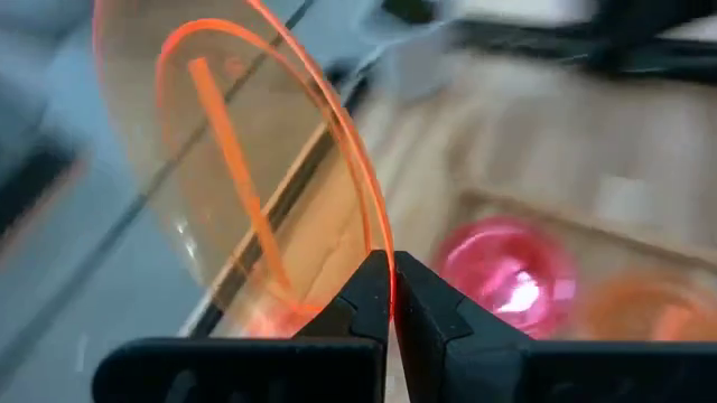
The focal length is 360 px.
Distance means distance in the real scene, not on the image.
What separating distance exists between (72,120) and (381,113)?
897mm

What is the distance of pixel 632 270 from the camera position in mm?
430

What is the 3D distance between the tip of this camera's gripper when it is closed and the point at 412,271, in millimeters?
22

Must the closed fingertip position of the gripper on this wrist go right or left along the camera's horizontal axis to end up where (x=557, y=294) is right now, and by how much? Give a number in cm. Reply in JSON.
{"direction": "right", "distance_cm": 22.4}

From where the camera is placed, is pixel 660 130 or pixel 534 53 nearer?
pixel 660 130

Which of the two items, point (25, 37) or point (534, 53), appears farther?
point (25, 37)

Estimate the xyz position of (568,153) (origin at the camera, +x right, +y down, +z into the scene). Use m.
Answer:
(0.305, -0.074, 0.531)

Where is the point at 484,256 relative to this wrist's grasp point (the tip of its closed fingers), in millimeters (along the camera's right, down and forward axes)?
(151, 50, 363)

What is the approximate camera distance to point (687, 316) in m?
0.40

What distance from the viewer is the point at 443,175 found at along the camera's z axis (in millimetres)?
556

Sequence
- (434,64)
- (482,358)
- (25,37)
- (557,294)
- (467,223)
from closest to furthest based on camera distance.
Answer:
(482,358) → (557,294) → (467,223) → (434,64) → (25,37)

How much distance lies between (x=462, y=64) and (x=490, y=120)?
0.493 ft

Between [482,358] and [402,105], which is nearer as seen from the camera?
[482,358]

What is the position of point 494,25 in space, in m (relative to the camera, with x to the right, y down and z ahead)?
(0.253, -0.340, 0.683)

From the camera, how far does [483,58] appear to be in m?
0.67

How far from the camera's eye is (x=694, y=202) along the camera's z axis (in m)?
0.46

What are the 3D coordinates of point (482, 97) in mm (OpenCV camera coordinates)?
(208, -183, 621)

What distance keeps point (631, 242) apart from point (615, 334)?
0.378ft

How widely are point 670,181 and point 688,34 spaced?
27.2cm

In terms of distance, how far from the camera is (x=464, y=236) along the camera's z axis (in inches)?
19.40

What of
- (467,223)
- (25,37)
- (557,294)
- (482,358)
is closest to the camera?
(482,358)

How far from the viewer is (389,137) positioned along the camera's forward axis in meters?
0.62

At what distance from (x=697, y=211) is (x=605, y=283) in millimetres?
159

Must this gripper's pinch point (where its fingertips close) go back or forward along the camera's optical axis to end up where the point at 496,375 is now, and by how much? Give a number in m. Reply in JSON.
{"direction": "back", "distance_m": 0.066}

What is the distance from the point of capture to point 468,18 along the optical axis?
70.9 cm

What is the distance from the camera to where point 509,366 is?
0.135 ft

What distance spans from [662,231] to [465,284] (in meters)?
0.25
